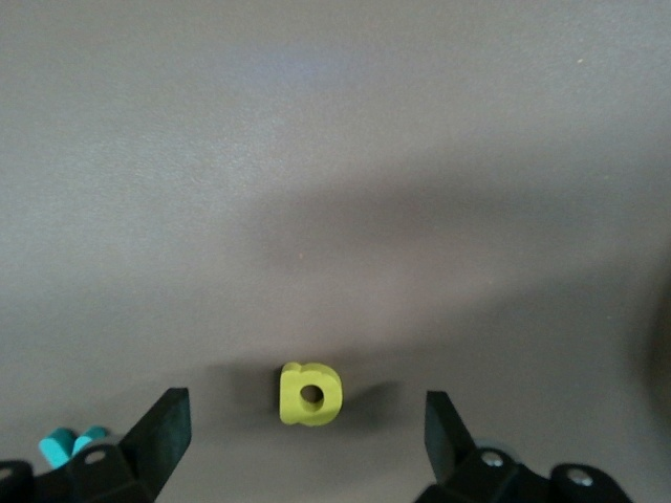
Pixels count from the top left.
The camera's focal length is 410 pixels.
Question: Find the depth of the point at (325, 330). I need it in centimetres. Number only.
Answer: 16.5

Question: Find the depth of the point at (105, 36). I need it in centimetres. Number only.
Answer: 14.7

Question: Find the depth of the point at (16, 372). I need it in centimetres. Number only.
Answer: 17.1

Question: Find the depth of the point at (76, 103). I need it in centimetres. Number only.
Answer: 15.2

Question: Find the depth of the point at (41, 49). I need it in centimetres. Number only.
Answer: 14.9

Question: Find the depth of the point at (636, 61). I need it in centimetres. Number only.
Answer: 14.4

